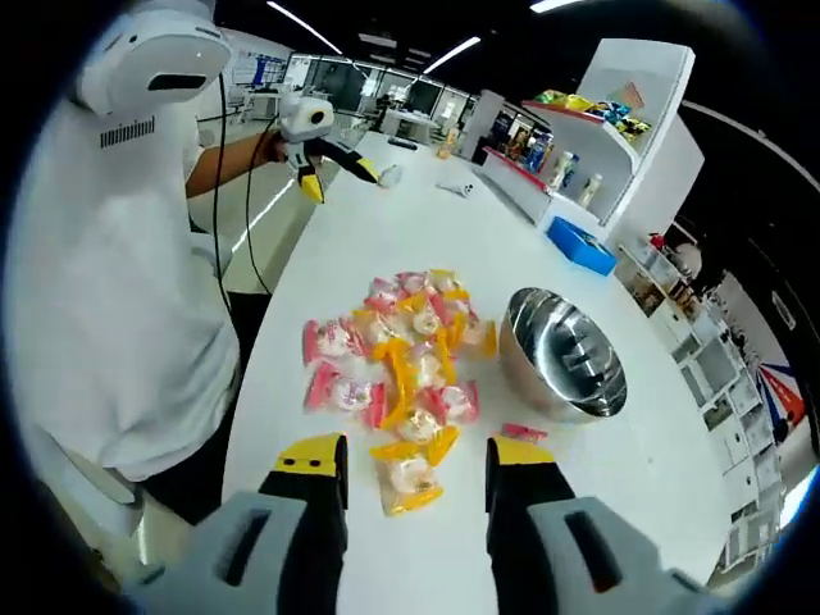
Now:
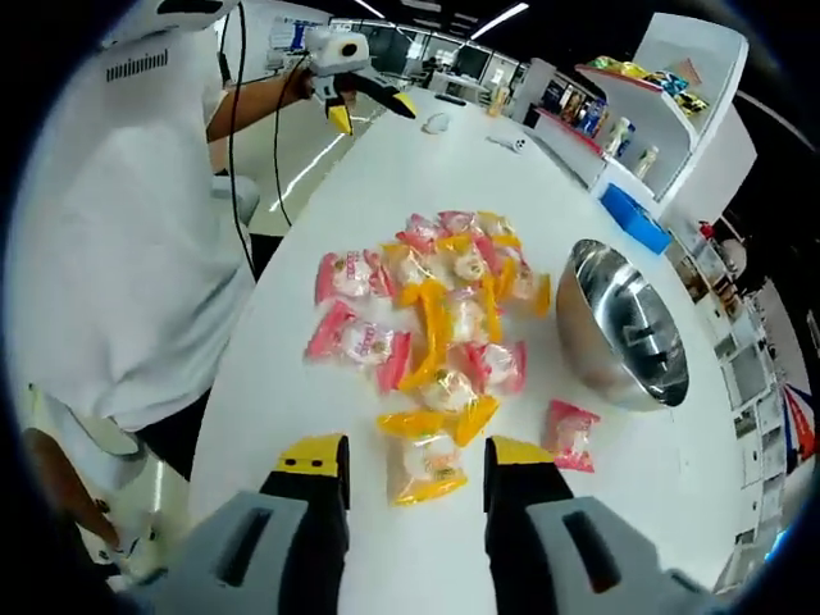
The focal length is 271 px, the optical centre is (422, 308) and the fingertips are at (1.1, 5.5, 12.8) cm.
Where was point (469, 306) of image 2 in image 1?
[428, 359]
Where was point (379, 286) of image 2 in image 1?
[355, 347]
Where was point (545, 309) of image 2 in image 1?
[492, 350]
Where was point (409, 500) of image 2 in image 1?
[399, 510]
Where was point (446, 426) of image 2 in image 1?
[420, 451]
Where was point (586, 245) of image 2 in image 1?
[523, 294]
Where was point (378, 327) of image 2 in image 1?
[358, 381]
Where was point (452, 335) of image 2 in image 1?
[417, 382]
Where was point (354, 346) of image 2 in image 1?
[342, 398]
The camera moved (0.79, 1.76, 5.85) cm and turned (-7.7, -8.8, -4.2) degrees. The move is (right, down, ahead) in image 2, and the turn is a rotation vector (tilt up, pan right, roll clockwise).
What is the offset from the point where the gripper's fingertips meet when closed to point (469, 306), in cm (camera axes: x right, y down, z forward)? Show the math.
Same point in image 1: (428, 359)
Lens distortion: small
With the camera's turn undone = (428, 359) rotated by (7.7, 8.8, 4.2) degrees = (467, 324)
Disparity in y = 324 - 306 = 18 px
Pixels from centre = 324 - 308 = 16 px
Depth = (focal length · move down - pixels from centre · move ahead) / disparity = (271 · 1.76 - 16 · 5.85) / 18 = (476.96 - 93.6) / 18 = 383.36 / 18 = 21.3 cm
Right of the camera = (x - centre x) · depth / focal length = (469 - 422) · 21.3 / 271 = 3.7 cm
Down from the camera = (y - centre y) · depth / focal length = (306 - 308) · 21.3 / 271 = -0.2 cm
Offset = (right, down, depth) - fingertips = (3.7, -0.2, 21.3) - (1.1, 5.5, 12.8) = (2.6, -5.7, 8.5) cm
Would closing now pinch that exact spot? no
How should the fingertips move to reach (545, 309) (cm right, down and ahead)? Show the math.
Same point in image 1: (492, 350)
Lens distortion: too large to triangulate
Depth by eye ≈ 28.2 cm
Right of the camera ≈ 13.7 cm
Down from the camera ≈ 0.1 cm
Offset = (right, down, depth) - fingertips = (13.7, 0.1, 28.2) - (1.1, 5.5, 12.8) = (12.6, -5.4, 15.4) cm
Would closing now pinch that exact spot? no
